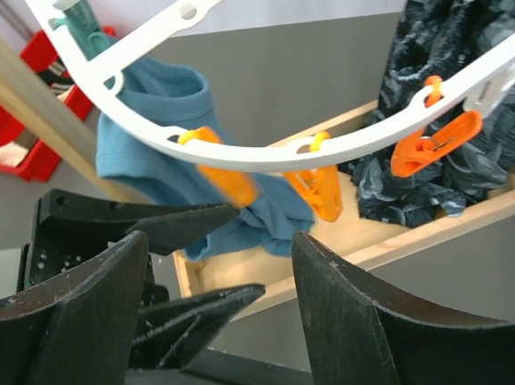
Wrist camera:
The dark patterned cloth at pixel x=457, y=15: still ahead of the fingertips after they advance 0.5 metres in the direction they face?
No
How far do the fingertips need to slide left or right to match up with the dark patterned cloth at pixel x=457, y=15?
Maybe 7.9 inches right.
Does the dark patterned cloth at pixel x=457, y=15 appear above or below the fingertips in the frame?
In the frame, the dark patterned cloth at pixel x=457, y=15 is above the fingertips.
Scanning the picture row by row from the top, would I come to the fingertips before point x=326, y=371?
Yes.
